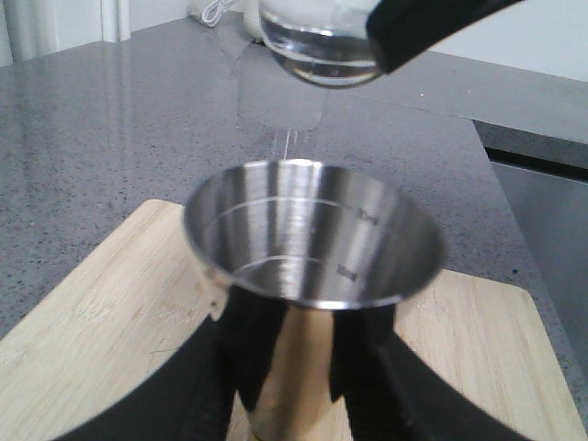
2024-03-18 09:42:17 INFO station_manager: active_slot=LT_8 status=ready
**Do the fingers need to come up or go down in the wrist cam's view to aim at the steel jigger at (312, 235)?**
up

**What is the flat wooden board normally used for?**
It is normally used as a surface for cutting or preparing food.

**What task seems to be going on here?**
Handling a metal cup, perhaps for pouring

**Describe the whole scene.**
A shiny metal cup is in the foreground, near black gripper fingers, with a light wooden board behind it. The board rests on a dark, speckled grey counter. Part of a clear, glass-like object and another dark shape are visible at the top.

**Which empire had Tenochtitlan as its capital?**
Tenochtitlan was the capital of the Aztec Empire.

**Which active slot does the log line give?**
The active slot is LT_8.

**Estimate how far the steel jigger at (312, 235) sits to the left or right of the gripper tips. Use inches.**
right by 0.2

